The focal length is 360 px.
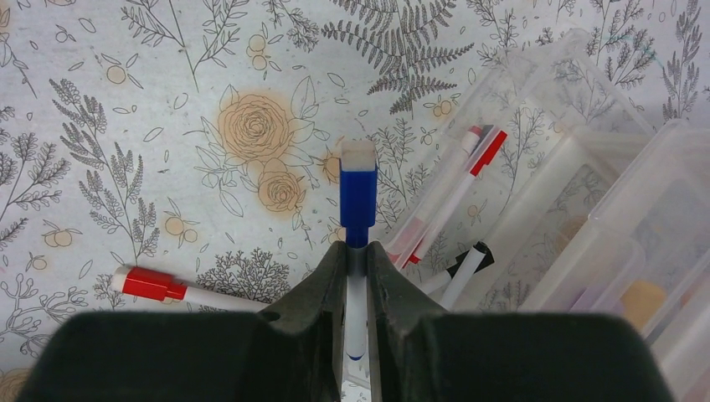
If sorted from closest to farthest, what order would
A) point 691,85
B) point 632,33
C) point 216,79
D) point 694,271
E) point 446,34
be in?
point 694,271 < point 216,79 < point 446,34 < point 632,33 < point 691,85

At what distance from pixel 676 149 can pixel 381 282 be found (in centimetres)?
20.7

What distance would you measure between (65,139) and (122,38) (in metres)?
0.063

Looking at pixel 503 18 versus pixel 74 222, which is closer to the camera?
pixel 74 222

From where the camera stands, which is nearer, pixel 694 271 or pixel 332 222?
pixel 694 271

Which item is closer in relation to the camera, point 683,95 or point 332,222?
point 332,222

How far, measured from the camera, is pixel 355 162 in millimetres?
120

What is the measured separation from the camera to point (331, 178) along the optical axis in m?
0.237

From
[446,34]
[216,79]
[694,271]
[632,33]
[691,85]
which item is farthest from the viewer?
[691,85]

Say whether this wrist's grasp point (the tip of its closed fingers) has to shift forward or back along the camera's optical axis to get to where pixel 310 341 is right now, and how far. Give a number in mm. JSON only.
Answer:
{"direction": "back", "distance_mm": 107}

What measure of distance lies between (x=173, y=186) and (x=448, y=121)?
0.586 feet

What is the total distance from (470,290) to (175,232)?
8.51 inches

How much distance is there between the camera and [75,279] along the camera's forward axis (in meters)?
0.215

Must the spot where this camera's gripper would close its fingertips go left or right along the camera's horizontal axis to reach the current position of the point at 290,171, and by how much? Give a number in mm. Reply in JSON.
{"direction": "left", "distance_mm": 42}

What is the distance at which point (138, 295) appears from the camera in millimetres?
215

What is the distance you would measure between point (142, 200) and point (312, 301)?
17.6cm

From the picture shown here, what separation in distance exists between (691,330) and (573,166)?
149mm

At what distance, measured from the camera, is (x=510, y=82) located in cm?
24.8

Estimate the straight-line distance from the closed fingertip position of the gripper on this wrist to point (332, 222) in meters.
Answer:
0.097

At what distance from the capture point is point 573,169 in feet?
0.895

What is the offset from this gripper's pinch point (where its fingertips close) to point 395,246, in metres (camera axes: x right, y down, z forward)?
(0.027, 0.011, 0.109)

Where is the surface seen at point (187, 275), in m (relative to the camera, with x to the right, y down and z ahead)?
(-0.109, 0.045, 0.231)

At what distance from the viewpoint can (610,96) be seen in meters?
0.273

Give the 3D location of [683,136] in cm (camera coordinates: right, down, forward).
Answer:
(18.0, -3.8, 19.8)

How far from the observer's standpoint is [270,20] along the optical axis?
0.673 feet

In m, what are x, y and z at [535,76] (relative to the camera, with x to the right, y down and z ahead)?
(0.124, -0.090, 0.253)

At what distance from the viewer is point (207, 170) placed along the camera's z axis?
218 millimetres
